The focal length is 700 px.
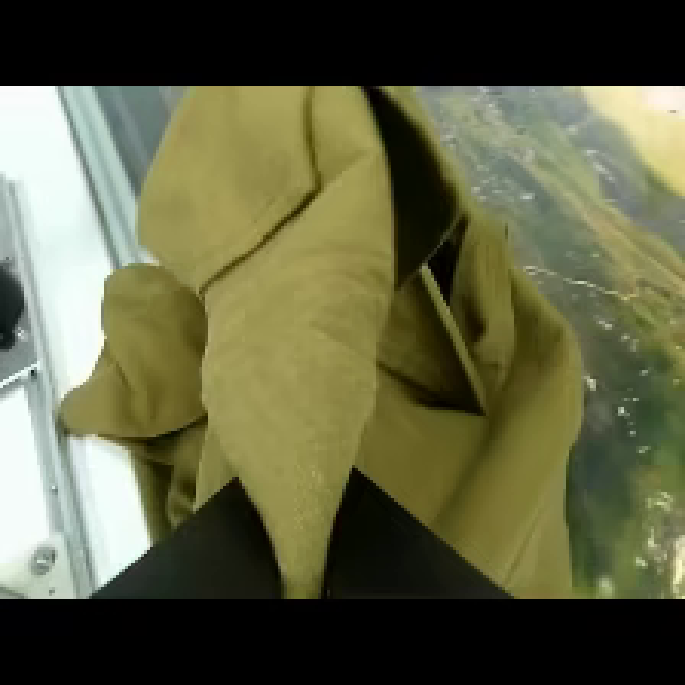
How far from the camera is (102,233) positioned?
2.284 ft

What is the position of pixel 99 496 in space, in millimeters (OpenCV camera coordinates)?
(-149, 88, 529)

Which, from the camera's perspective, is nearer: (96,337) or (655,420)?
(655,420)

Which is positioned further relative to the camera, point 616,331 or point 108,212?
point 108,212

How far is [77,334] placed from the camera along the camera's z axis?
24.93 inches

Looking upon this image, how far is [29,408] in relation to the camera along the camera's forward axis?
0.606 metres

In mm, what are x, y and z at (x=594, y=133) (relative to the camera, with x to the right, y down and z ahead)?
(229, -191, 542)

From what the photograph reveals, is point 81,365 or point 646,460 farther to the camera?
point 81,365

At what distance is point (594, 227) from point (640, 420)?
15.6 cm

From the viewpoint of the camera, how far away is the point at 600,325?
45.4 cm

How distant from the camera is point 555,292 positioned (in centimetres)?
47.8

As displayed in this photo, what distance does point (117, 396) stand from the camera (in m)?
0.533

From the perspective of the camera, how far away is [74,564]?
50.2 centimetres

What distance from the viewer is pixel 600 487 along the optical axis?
15.72 inches

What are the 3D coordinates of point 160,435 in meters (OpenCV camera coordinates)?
(-0.104, 0.042, 0.534)

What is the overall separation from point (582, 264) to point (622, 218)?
4.6 cm

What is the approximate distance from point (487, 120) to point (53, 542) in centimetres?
48.4

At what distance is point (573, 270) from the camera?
1.585ft

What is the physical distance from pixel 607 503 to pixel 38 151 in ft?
2.397

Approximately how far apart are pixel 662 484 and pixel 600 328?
0.364ft

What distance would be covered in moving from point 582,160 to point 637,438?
0.777 feet
